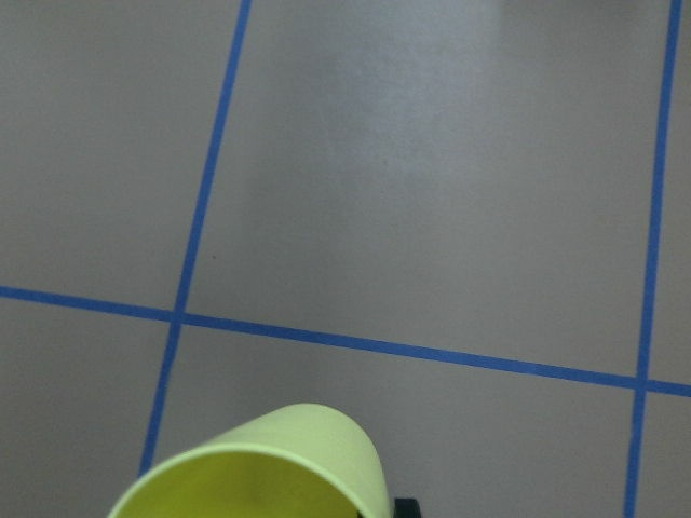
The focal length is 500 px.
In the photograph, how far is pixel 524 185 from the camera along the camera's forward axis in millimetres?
448

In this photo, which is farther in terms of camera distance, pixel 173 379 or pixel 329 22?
pixel 329 22

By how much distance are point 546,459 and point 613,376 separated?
0.092m

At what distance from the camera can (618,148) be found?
0.452 meters

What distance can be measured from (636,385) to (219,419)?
14.06 inches

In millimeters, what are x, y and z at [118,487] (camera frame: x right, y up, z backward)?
(-190, -193, -416)

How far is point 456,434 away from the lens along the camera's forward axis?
0.422 metres

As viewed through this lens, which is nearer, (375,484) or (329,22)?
(375,484)

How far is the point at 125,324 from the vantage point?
1.417 feet

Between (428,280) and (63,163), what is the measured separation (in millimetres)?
344

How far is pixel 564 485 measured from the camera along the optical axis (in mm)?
416

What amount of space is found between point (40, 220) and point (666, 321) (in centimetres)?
55.9

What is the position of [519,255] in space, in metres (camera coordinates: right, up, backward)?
(0.154, 0.002, -0.440)

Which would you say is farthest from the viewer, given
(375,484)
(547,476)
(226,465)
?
(547,476)

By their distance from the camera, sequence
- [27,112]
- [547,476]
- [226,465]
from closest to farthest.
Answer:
[226,465]
[547,476]
[27,112]

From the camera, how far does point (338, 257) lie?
0.440 meters

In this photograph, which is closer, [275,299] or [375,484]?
[375,484]

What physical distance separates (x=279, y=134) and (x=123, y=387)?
260 millimetres

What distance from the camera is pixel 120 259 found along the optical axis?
0.439 m

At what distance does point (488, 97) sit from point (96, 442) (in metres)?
0.459

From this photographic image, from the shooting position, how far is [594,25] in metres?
0.466

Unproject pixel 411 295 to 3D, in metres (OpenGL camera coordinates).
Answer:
(0.058, -0.033, -0.436)

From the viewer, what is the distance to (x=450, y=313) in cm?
43.4
